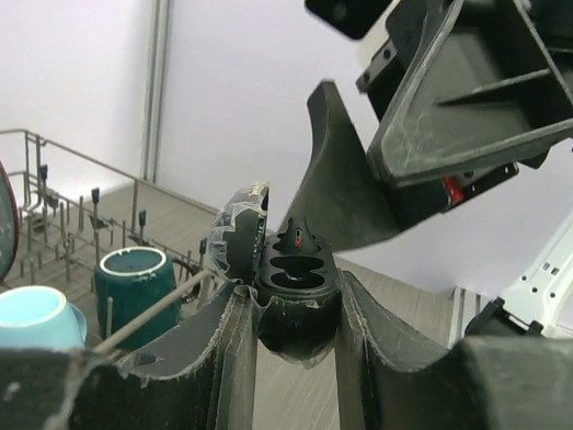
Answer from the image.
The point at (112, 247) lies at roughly 0.677 metres from the camera.
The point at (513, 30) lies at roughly 0.159 metres from the camera.
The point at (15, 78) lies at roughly 0.673 metres from the camera.
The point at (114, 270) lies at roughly 0.446 metres from the camera.
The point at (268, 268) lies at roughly 0.118 metres from the camera.
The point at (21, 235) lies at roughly 0.661 metres from the camera.
